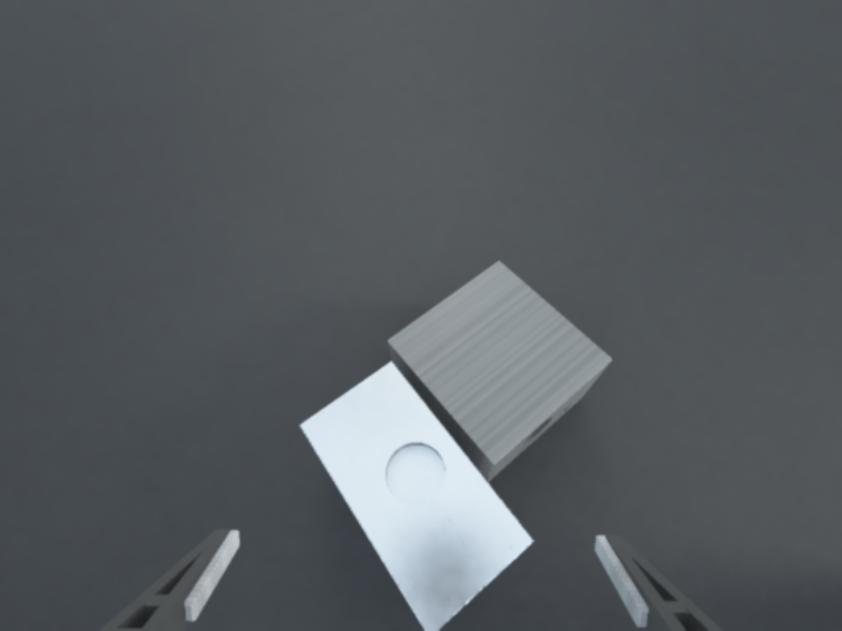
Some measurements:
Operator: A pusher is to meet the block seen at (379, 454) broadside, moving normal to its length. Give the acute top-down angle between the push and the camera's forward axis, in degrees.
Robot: about 53 degrees
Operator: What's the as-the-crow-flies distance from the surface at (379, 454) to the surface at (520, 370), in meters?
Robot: about 0.062m
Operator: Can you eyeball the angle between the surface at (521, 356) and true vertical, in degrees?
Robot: about 90 degrees
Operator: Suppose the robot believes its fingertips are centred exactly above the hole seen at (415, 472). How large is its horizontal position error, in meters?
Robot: about 0.022m
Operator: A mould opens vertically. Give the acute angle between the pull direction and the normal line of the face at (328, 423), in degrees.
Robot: about 0 degrees
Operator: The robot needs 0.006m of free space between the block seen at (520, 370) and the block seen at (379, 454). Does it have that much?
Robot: no
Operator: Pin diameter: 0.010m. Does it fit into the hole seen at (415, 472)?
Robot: yes
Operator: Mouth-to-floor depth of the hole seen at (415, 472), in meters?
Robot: about 0.005m
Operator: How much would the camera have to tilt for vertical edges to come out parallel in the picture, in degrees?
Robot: about 60 degrees
